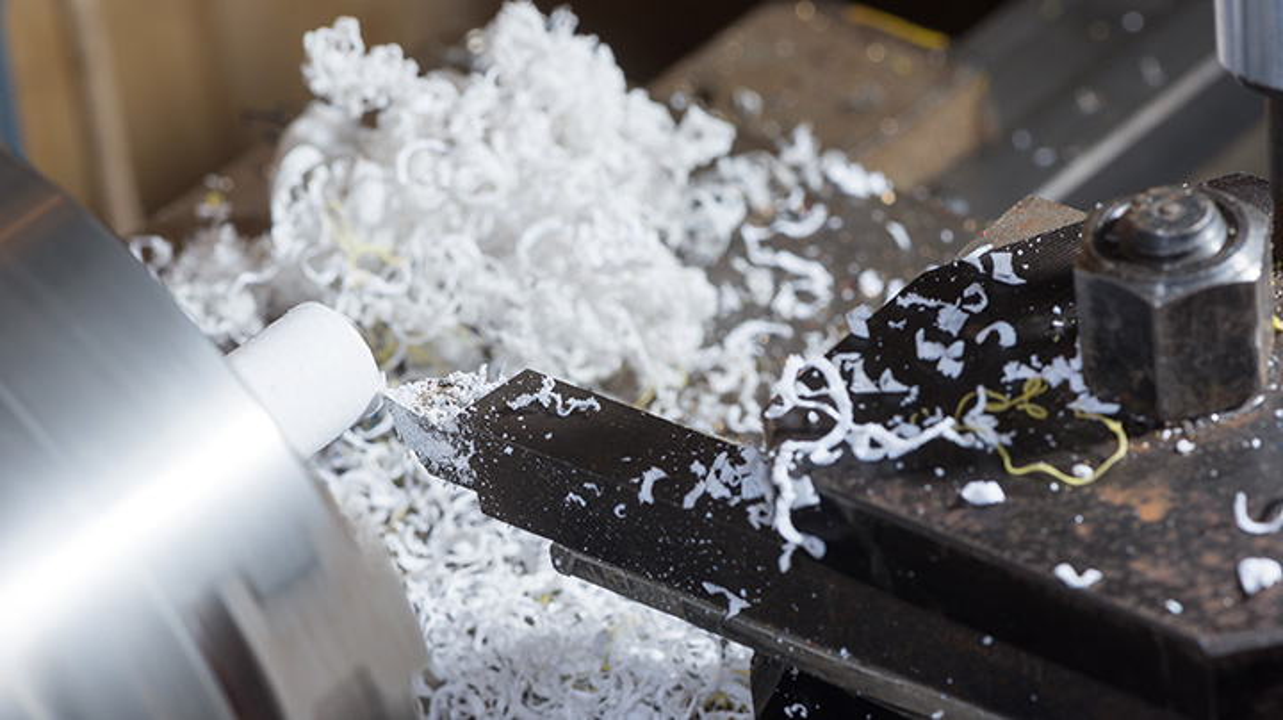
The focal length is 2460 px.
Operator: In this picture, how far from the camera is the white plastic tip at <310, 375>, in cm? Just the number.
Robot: 34.1
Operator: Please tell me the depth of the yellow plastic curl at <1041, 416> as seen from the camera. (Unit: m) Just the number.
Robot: 0.321
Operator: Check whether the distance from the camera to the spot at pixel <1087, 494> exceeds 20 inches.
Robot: No
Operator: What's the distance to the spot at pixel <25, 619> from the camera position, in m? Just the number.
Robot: 0.268
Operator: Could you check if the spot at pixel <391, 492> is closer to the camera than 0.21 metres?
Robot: No
